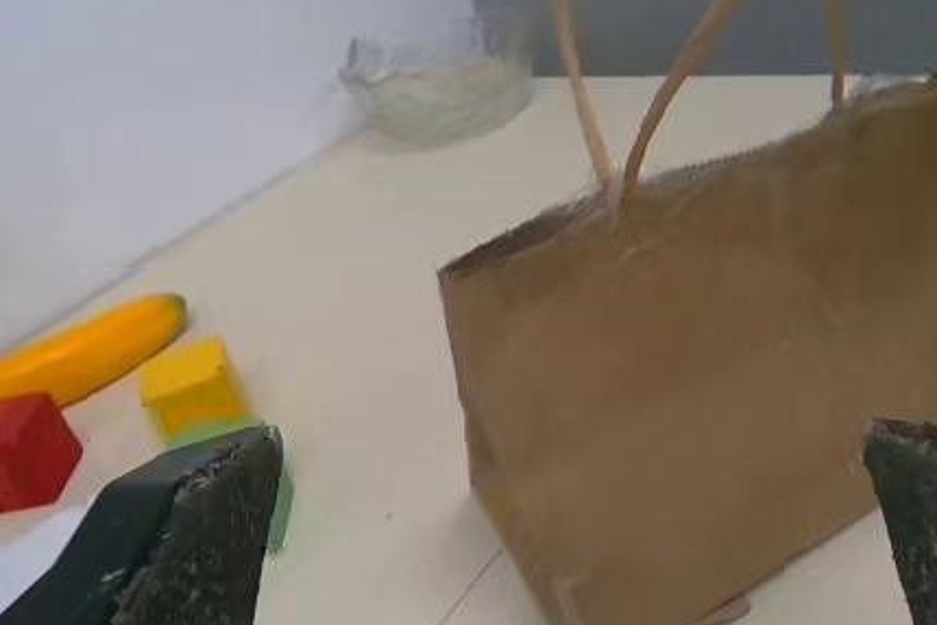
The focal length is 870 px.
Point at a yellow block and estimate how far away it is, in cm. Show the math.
Pixel: (188, 384)
Edges: (142, 402), (236, 375)
Size in the image = sqrt((236 - 142)^2 + (402 - 375)^2) = 98 px
Physical size: about 4.4 cm
Distance = focal length * physical size / size in the image = 870 * 4.4 / 98 = 39.1 cm
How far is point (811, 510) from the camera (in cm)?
28.5
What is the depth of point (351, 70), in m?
0.76
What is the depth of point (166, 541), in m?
0.07
